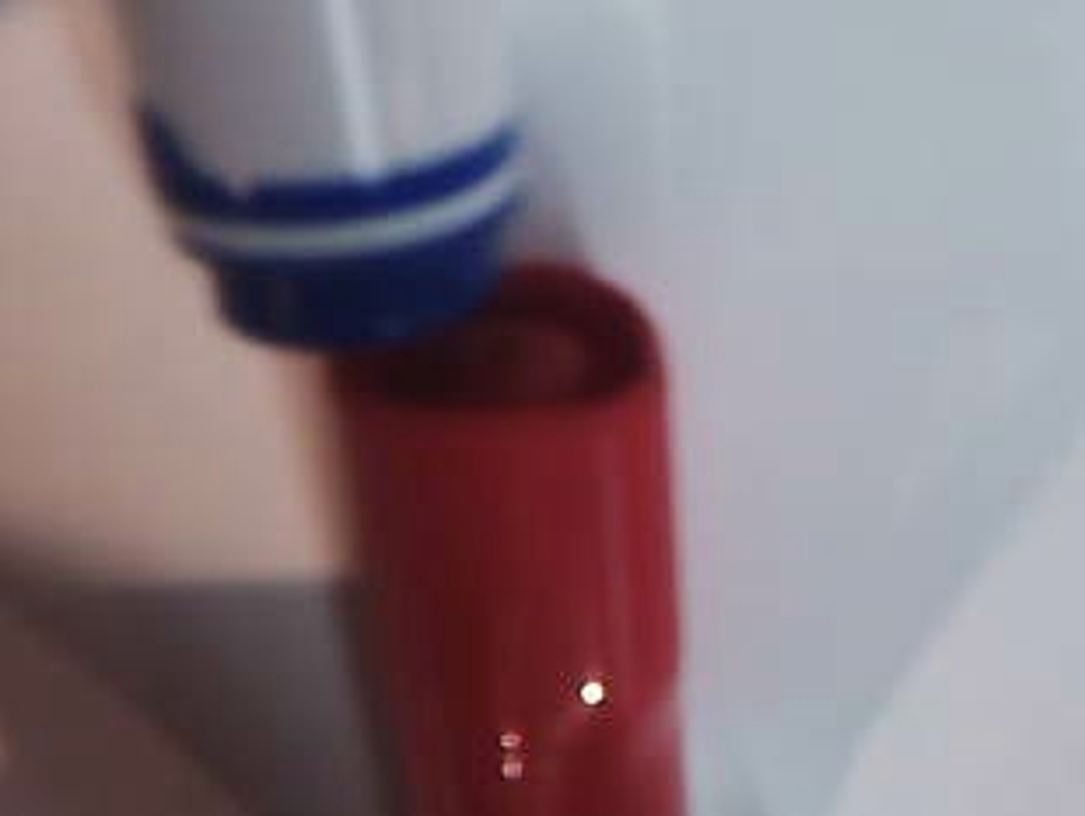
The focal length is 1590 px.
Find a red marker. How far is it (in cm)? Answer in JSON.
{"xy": [509, 439], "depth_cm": 7.2}
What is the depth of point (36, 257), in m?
0.080
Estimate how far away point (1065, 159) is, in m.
0.080
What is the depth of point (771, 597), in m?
0.093
